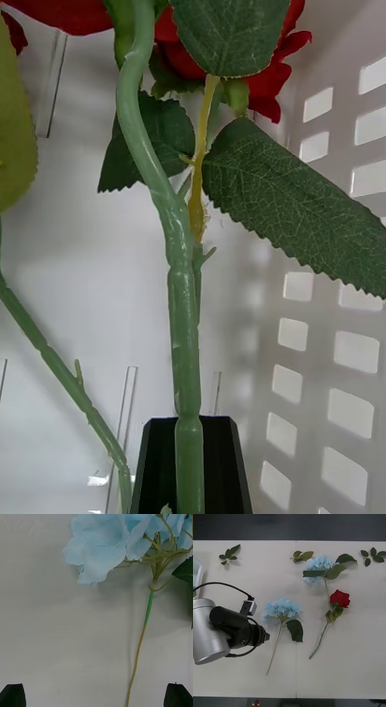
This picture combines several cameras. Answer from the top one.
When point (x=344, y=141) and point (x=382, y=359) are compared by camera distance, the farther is point (x=344, y=141).
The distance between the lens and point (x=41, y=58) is 17.1cm.
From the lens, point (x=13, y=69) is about 11.3cm away.
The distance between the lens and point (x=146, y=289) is 18.8cm.
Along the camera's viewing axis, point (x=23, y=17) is 16.7cm out.
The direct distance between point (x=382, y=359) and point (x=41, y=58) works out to 20.3cm.
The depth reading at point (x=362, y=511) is 14.7cm.
